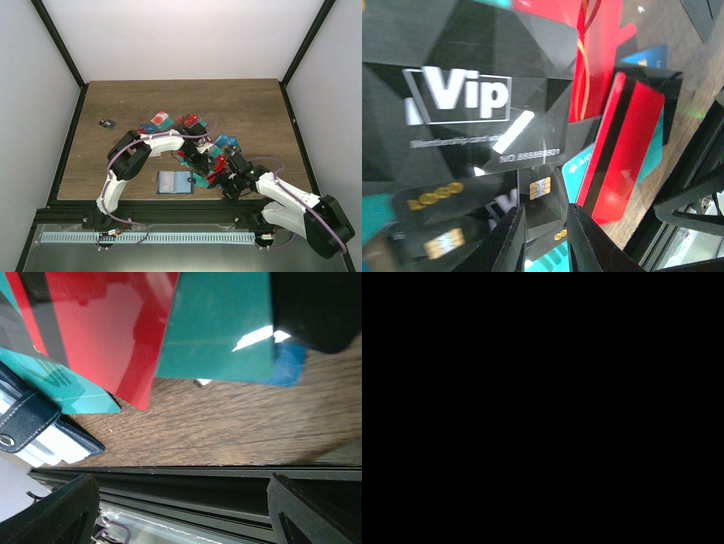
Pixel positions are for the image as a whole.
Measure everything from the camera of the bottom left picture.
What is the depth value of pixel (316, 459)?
around 0.076m
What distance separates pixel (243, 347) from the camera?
around 0.055m
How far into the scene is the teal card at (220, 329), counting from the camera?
around 0.054m
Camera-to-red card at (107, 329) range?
around 0.071m
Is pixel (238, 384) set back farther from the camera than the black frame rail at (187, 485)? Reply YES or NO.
NO
